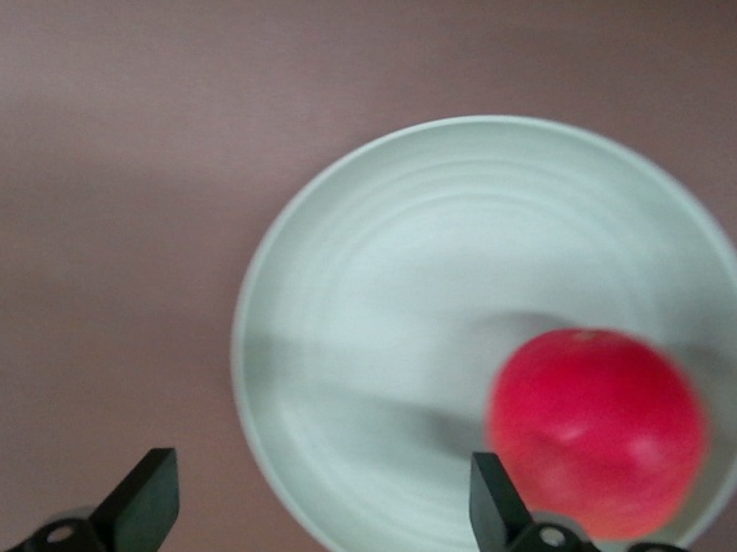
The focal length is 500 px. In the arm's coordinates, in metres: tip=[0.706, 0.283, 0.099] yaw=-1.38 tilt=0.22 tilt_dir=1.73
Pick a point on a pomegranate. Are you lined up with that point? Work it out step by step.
Pomegranate: at (595, 433)
Where the gripper would land: (379, 377)
Gap right in the image ≈ 0.087 m
Gap up in the image ≈ 0.004 m
Image right, in the arm's axes = (cos(yaw), sin(yaw)) = (cos(-1.38), sin(-1.38)) = (0.190, -0.982)
Image up, in the arm's axes = (-sin(yaw), cos(yaw)) = (0.982, 0.190)
Move = gap right * image right + gap up * image up = 0.087 * (0.190, -0.982) + 0.004 * (0.982, 0.190) = (0.020, -0.085) m
Target = tip + move = (0.706, 0.283) + (0.020, -0.085) = (0.726, 0.198) m
Distance to move = sqrt(0.020^2 + (-0.085)^2) = 0.087 m
Lined up (within 0.02 m)? 0.087 >= 0.02, so no
